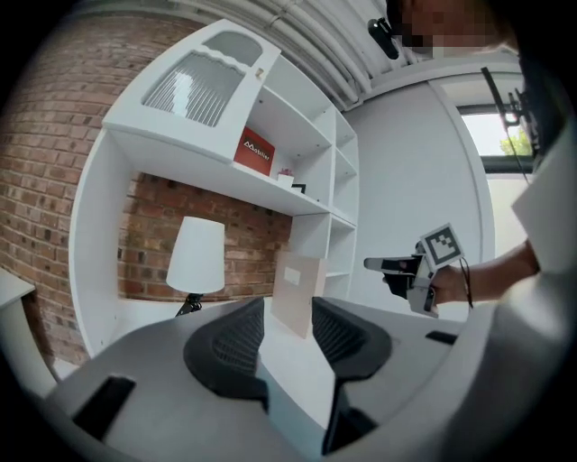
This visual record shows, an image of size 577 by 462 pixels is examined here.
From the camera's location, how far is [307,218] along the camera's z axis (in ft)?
2.066

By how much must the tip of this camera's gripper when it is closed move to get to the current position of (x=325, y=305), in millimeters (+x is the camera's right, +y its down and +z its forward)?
(22, 5, -13)

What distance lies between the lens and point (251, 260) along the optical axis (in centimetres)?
65.4

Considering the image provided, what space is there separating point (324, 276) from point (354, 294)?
0.687m

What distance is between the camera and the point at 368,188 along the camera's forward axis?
1.022m

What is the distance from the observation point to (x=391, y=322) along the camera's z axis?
55 millimetres

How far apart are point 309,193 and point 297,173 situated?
17.2cm

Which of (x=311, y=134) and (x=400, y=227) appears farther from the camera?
(x=400, y=227)

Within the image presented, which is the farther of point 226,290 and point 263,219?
point 263,219

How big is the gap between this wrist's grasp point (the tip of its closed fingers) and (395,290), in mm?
273

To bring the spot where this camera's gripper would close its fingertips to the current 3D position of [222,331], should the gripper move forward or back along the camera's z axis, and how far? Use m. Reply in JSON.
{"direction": "back", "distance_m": 0.050}

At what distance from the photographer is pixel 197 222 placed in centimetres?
29.1

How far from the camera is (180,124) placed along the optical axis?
0.186m

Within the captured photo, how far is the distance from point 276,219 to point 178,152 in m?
0.559

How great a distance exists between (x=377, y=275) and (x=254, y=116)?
1184 millimetres

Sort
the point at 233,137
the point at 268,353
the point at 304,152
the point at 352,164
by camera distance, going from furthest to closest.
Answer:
the point at 352,164 > the point at 304,152 > the point at 268,353 > the point at 233,137

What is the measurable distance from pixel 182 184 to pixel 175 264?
1.163 feet

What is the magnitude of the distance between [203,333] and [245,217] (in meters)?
0.607

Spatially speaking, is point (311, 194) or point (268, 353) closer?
point (268, 353)

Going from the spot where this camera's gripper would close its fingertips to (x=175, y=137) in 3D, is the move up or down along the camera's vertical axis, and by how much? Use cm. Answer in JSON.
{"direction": "up", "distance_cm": 23.1}

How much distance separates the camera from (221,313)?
7.7cm

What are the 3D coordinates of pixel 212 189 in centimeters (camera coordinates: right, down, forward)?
(-27.2, -15.1, 44.7)

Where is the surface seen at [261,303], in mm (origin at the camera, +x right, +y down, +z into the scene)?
(-22, 62, 106)

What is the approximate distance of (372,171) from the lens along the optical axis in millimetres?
1009

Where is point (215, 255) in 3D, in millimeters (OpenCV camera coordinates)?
(-179, 63, 316)

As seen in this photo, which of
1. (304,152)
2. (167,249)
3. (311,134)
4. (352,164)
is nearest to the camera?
(167,249)

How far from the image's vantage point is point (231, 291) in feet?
1.914
